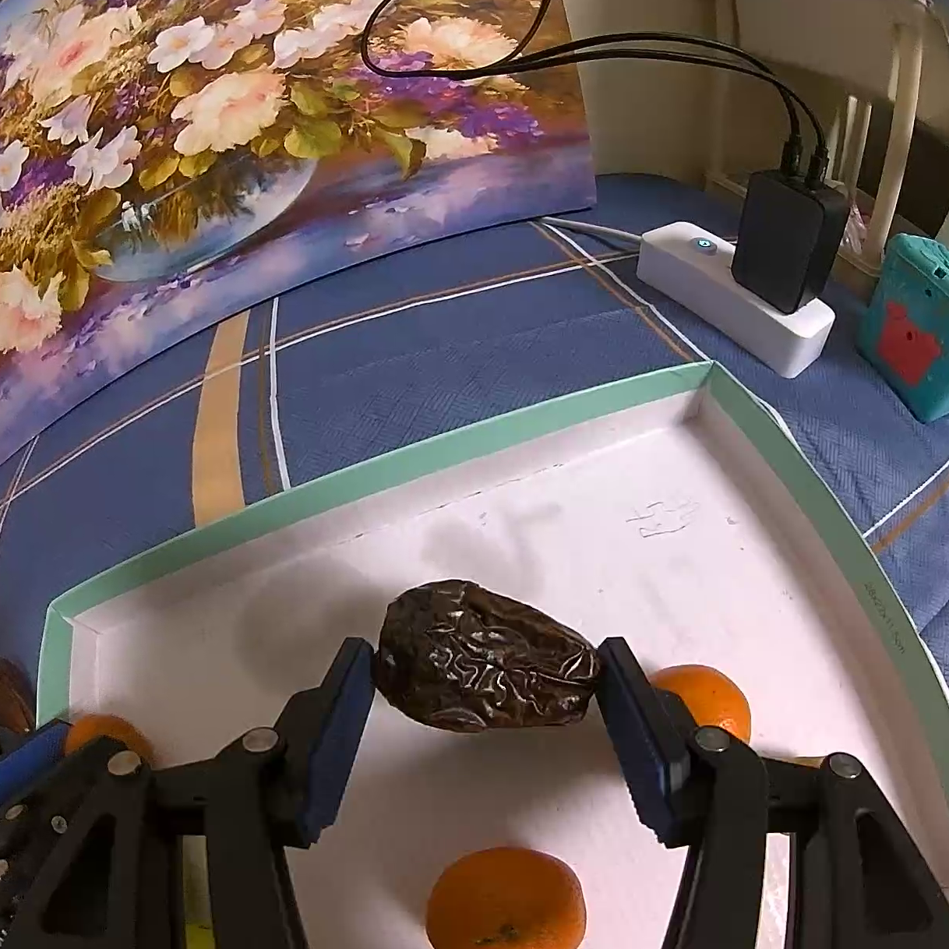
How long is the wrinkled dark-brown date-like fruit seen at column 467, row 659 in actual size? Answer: I make the wrinkled dark-brown date-like fruit seen at column 467, row 659 about 5.3 cm.
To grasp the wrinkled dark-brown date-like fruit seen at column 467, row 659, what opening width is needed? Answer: Somewhere near 3.3 cm.
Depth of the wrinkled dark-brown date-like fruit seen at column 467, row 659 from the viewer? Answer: Looks like 10.4 cm.
